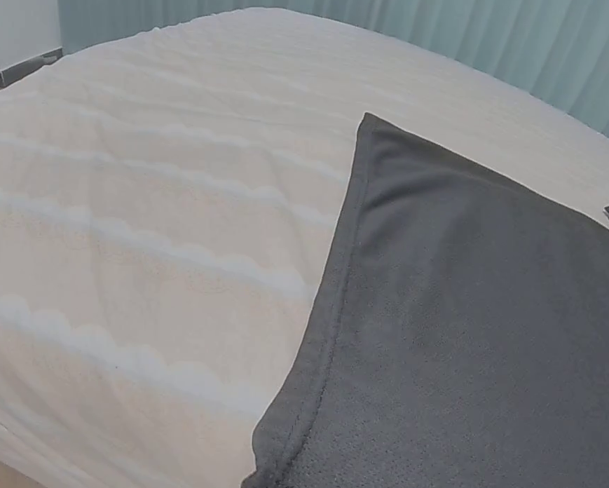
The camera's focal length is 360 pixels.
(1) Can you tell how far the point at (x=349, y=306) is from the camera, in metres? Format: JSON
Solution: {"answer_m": 0.214}
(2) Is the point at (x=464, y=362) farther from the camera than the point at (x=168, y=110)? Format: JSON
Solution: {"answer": false}
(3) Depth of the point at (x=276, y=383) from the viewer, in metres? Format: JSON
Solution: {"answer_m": 0.168}
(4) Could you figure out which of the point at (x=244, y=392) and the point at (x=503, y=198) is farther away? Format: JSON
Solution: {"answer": "point at (x=503, y=198)"}
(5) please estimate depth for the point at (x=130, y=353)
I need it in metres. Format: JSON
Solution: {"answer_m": 0.163}
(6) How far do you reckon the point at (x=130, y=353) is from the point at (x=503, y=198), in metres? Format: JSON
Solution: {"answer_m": 0.382}
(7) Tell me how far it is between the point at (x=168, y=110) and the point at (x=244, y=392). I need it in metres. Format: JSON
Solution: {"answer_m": 0.323}
